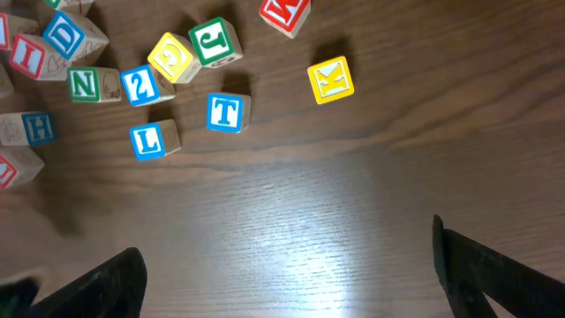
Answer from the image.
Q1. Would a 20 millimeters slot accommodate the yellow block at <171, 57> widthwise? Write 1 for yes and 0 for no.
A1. 0

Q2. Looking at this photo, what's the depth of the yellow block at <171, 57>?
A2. The camera is 23.6 centimeters from the yellow block at <171, 57>.

